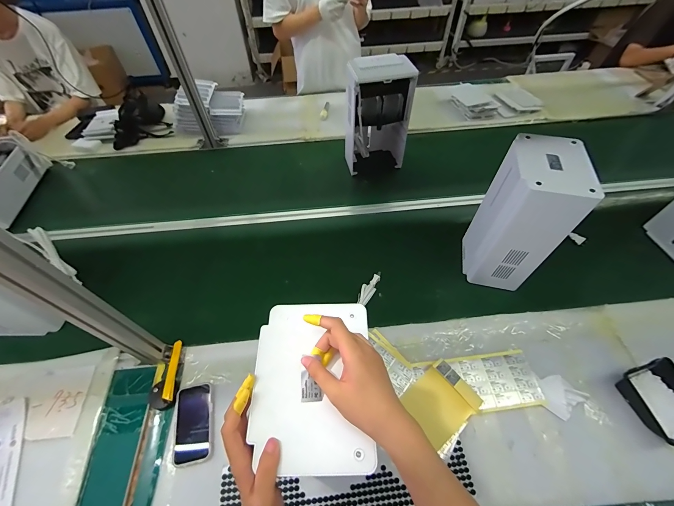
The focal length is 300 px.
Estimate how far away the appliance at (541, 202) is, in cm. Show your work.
Edges: (574, 138), (495, 288)
Physical span across the view ≈ 42.1 cm
Span in the image = sqrt((574 - 495)^2 + (288 - 138)^2) = 170 px
Distance = focal length * physical span / span in the image = 300 * 42.1 / 170 = 74.3 cm
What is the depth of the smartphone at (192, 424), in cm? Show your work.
Edges: (193, 386), (192, 463)
Physical span across the view ≈ 16.7 cm
Span in the image = sqrt((193 - 192)^2 + (463 - 386)^2) = 77 px
Distance = focal length * physical span / span in the image = 300 * 16.7 / 77 = 65.1 cm
